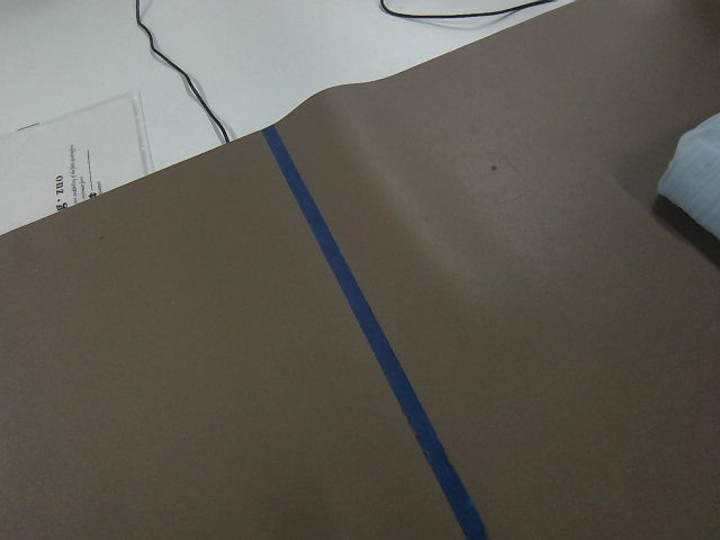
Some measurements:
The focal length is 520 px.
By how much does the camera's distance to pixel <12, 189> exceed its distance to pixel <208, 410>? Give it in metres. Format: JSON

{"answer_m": 0.248}

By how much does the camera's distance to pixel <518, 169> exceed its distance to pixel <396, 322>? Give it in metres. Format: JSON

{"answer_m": 0.045}

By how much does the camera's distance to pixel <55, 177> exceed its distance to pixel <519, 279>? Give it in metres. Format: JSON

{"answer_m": 0.233}

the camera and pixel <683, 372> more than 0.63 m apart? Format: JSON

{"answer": false}

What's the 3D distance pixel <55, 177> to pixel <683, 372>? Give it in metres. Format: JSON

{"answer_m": 0.567}

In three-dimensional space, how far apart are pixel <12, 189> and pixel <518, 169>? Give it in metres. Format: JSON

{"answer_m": 0.497}

